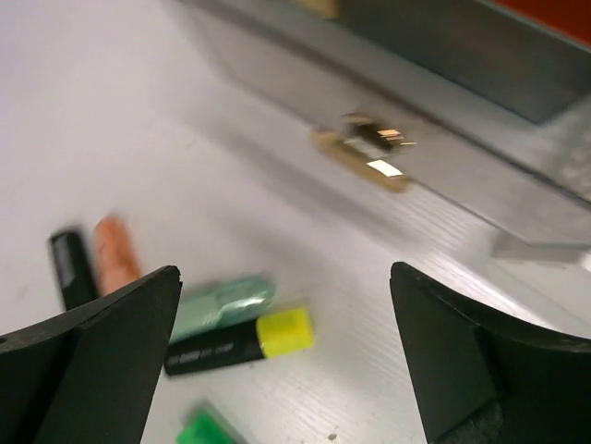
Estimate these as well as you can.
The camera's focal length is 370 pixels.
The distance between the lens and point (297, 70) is 256 mm.
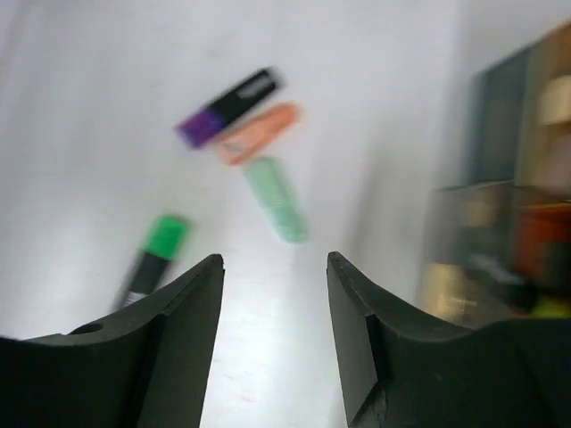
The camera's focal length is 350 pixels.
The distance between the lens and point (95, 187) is 298 mm.
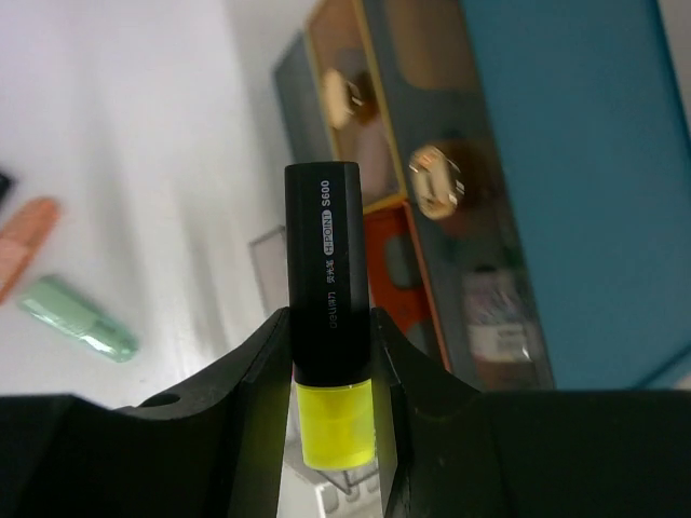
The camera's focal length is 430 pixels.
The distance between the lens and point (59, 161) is 318 mm.
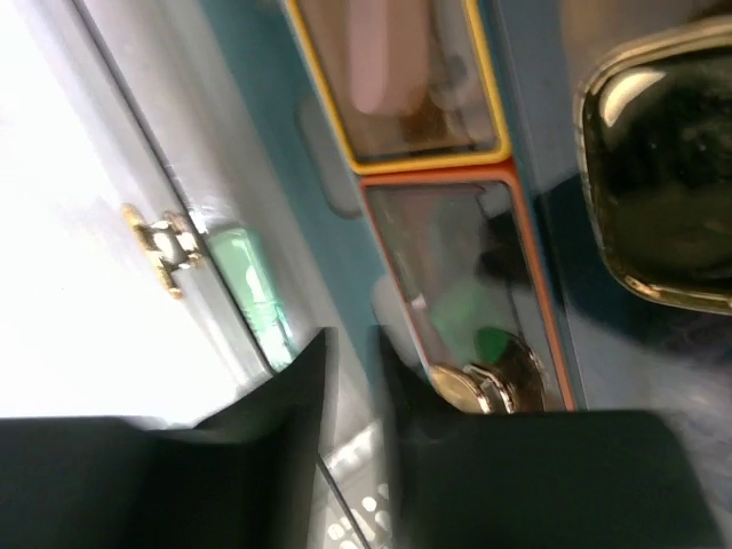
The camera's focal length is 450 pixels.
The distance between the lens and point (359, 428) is 280 mm.
